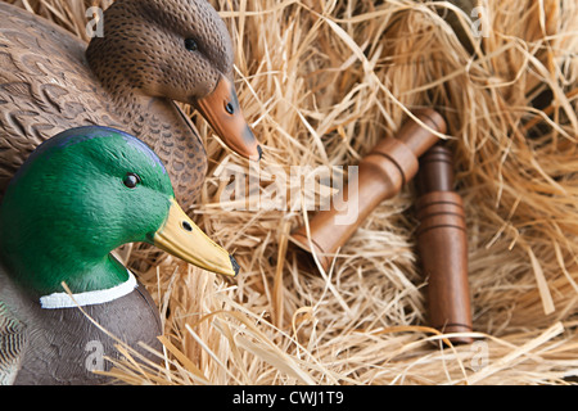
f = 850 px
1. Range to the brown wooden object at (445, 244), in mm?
563
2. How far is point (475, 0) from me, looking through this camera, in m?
0.572
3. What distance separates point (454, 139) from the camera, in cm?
62.9
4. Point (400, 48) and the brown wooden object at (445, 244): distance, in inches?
5.7
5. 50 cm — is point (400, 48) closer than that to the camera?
No
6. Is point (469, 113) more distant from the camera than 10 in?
Yes
